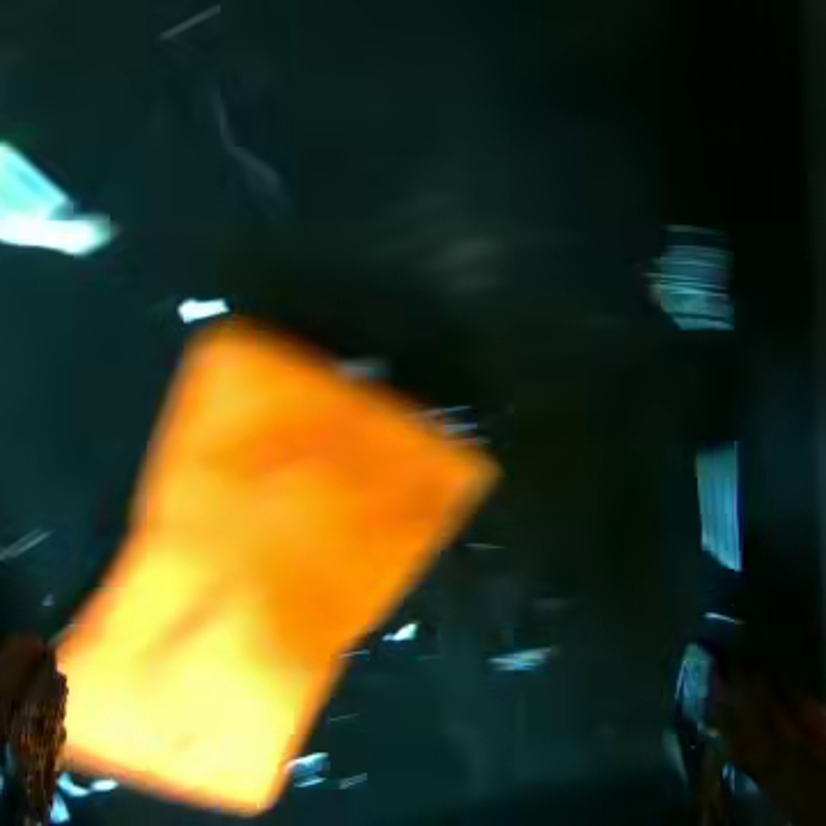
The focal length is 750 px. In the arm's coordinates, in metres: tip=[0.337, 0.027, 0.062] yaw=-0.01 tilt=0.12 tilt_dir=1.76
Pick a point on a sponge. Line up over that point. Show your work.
Sponge: pixel (265, 563)
Going straight down, the gripper lands at: (372, 486)
Gap right in the picture ≈ -0.021 m
Gap up in the picture ≈ -0.016 m
Picture right, in the arm's axes = (cos(yaw), sin(yaw)) = (cos(-0.01), sin(-0.01)) = (1.000, -0.010)
Picture up, in the arm's axes = (-sin(yaw), cos(yaw)) = (0.010, 1.000)
Move = gap right · picture right + gap up · picture up = -0.021 · (1.000, -0.010) + (-0.016) · (0.010, 1.000) = (-0.021, -0.016) m
New position = tip + move = (0.337, 0.027) + (-0.021, -0.016) = (0.316, 0.011) m
Distance to move = √((-0.021)² + (-0.016)²) = 0.026 m
Lined up before moving (within 0.02 m)? 0.026 ≥ 0.02, so no
